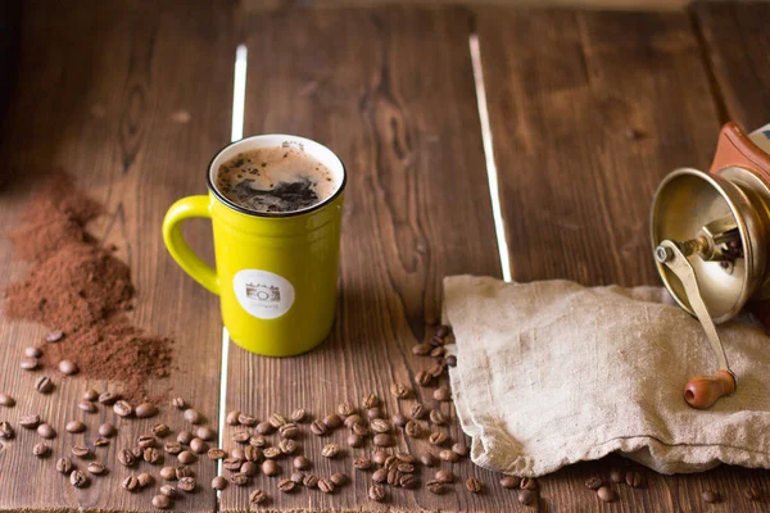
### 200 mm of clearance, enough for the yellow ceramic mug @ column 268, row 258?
yes

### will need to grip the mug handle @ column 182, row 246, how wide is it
33 mm

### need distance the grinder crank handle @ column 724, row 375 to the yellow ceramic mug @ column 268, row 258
278 mm

